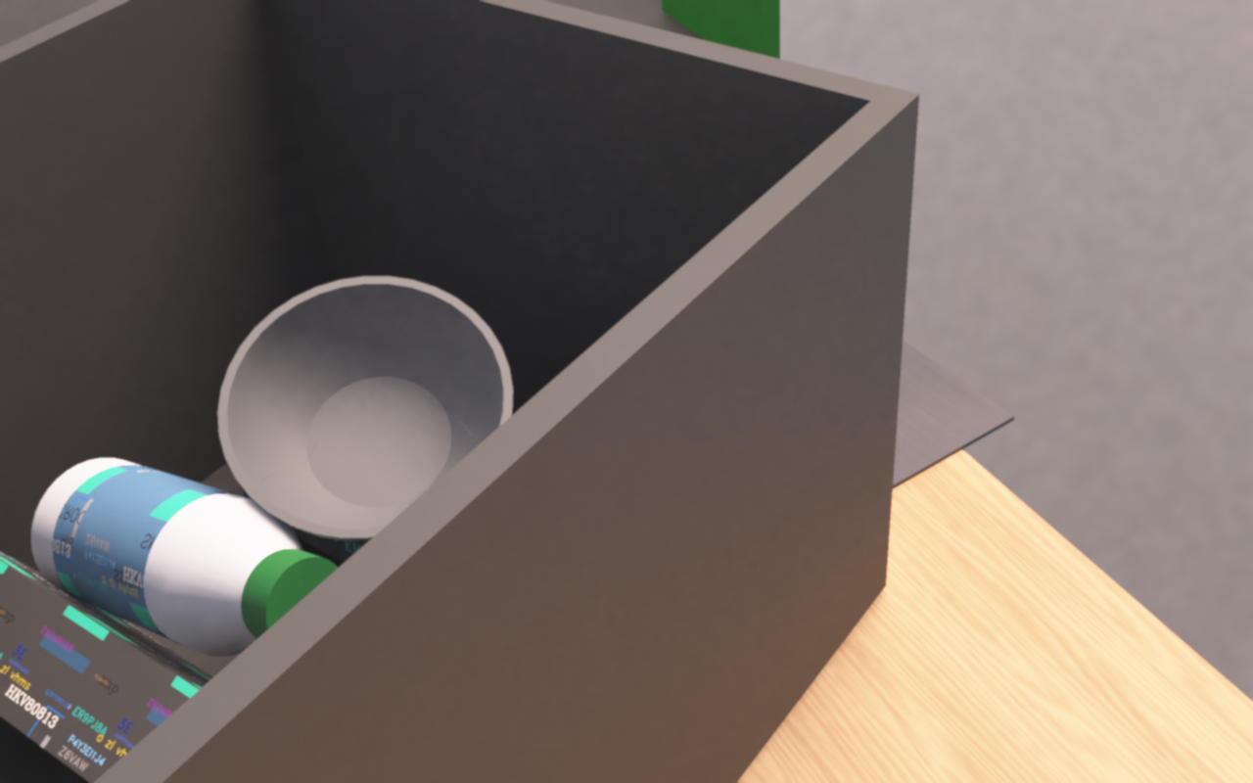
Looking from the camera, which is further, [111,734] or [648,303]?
[111,734]

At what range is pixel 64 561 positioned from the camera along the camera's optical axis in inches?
18.98

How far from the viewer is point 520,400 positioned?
63.8 centimetres

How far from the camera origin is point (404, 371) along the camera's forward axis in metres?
0.510

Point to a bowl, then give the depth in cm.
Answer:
[359,402], 50.6 cm

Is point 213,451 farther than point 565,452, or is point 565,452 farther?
point 213,451

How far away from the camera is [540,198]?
1.812 ft

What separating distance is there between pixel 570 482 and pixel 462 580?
0.129 ft

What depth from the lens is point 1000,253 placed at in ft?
3.525

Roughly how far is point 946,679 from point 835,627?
4.6 cm

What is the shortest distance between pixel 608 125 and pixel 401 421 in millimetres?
128

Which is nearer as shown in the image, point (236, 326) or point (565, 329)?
point (565, 329)

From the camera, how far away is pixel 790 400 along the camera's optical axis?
433mm

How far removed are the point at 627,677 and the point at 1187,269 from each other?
636 mm

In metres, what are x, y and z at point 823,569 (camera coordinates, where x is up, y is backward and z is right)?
(-0.063, -0.508, 0.070)

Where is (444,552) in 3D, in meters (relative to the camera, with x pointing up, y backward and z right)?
(-0.035, -0.307, -0.039)

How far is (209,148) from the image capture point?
1.929 ft

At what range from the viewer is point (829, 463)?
1.567 ft
